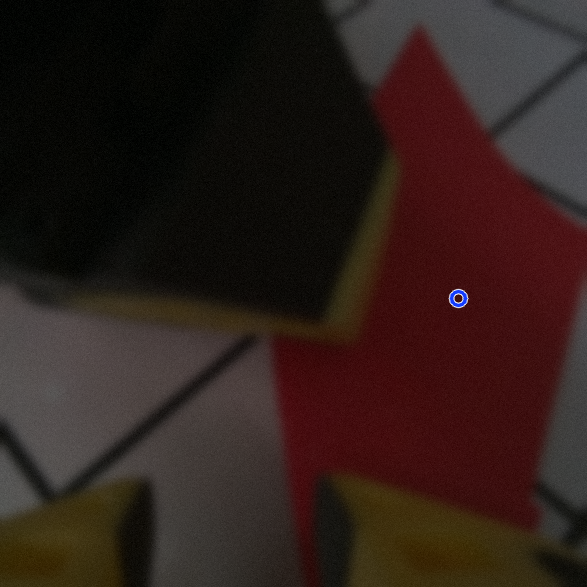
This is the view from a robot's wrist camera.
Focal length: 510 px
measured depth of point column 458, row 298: 6.6in
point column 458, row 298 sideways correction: right 2.9in
